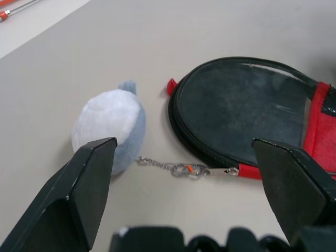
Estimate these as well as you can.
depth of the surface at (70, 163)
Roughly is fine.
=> Approximately 70 millimeters.
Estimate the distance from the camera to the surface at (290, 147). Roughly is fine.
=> Approximately 79 millimeters.
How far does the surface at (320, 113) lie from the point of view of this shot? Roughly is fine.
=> Approximately 230 millimeters.
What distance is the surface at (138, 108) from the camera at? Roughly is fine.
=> Approximately 190 millimeters.
